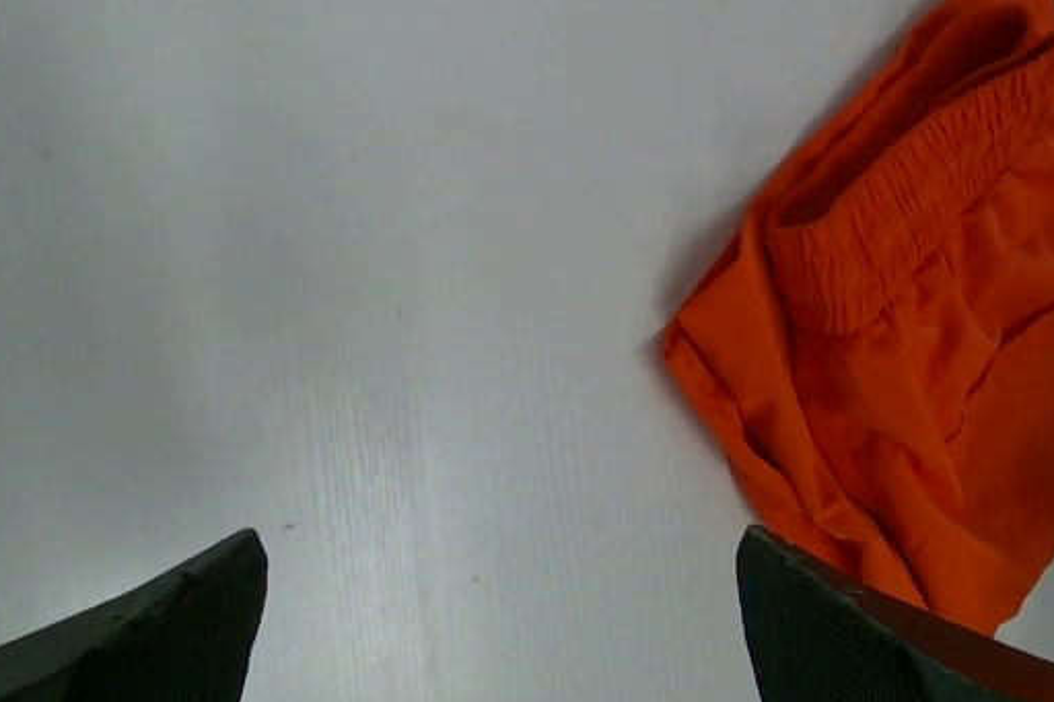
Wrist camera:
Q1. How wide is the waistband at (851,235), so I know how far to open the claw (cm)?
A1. Roughly 6.3cm.

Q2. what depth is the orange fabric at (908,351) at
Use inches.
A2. 13.1in.

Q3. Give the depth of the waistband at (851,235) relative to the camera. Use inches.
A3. The waistband at (851,235) sits about 12.1in away.

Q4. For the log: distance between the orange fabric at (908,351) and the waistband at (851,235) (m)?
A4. Just about 0.061m.

